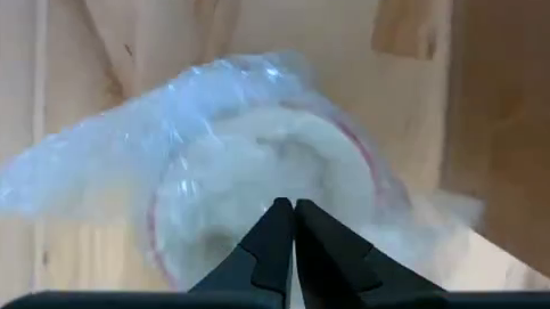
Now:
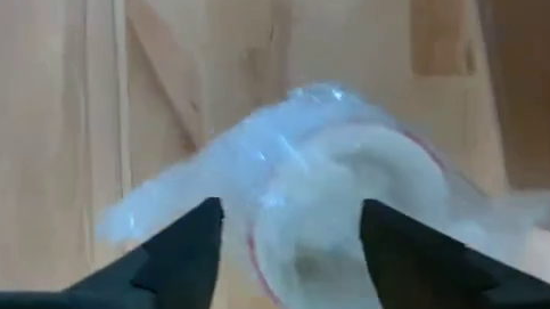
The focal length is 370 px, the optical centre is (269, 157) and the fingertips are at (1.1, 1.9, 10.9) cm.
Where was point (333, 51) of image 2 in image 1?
[288, 12]
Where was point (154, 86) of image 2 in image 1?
[82, 16]
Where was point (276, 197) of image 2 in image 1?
[183, 176]
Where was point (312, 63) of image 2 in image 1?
[265, 20]
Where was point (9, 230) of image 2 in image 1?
out of view
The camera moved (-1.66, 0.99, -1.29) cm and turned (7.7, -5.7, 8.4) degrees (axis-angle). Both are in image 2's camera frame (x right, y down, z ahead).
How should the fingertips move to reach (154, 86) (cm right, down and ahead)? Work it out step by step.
In image 1: (82, 16)
Lens distortion: small
With the camera's turn undone = (82, 16) rotated by (-7.7, 5.7, -8.4) degrees = (118, 99)
Shift in x = 118 − 154 = -36 px
Pixels from centre = 118 − 269 = -151 px
Depth = (focal length × move right − pixels from centre × move ahead) / shift = (370 × (-1.66) − (-151) × (-1.29)) / (-36) = (-614.2 − 194.79) / (-36) = -808.99 / (-36) = 22.5 cm
Right of the camera = (x − centre x) × depth / focal length = (154 − 269) × 22.5 / 370 = -7.0 cm
Down from the camera = (y − centre y) × depth / focal length = (86 − 157) × 22.5 / 370 = -4.3 cm
From the fingertips = (right, down, depth) − fingertips = (-7.0, -4.3, 22.5) − (1.1, 1.9, 10.9) = (-8.1, -6.2, 11.6) cm
Between the fingers? no
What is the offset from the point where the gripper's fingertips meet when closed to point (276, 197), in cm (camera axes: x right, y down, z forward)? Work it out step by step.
In image 1: (183, 176)
Lens distortion: small
With the camera's turn undone = (183, 176) rotated by (-7.7, 5.7, -8.4) degrees = (227, 235)
Shift in x = 227 − 276 = -49 px
Pixels from centre = 227 − 269 = -42 px
Depth = (focal length × move right − pixels from centre × move ahead) / shift = (370 × (-1.66) − (-42) × (-1.29)) / (-49) = (-614.2 − 54.18) / (-49) = -668.38 / (-49) = 13.6 cm
Right of the camera = (x − centre x) × depth / focal length = (276 − 269) × 13.6 / 370 = 0.3 cm
Down from the camera = (y − centre y) × depth / focal length = (197 − 157) × 13.6 / 370 = 1.5 cm
From the fingertips = (right, down, depth) − fingertips = (0.3, 1.5, 13.6) − (1.1, 1.9, 10.9) = (-0.8, -0.4, 2.7) cm
Between the fingers? no
